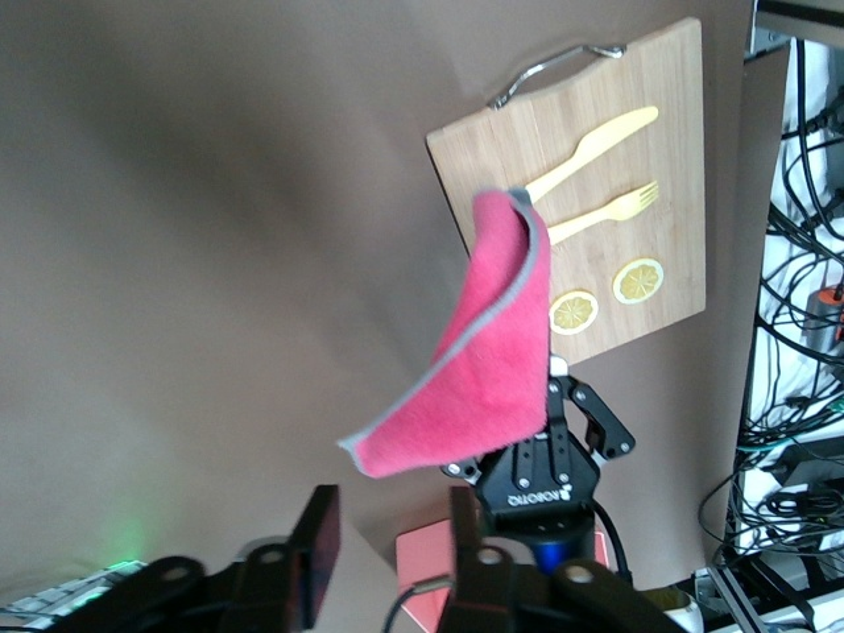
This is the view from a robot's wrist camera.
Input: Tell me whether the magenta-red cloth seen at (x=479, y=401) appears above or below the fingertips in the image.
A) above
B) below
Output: A) above
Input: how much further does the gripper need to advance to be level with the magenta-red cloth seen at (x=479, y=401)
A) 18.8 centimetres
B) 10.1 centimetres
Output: B) 10.1 centimetres
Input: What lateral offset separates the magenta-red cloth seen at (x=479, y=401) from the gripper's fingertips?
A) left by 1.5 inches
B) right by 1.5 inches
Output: B) right by 1.5 inches
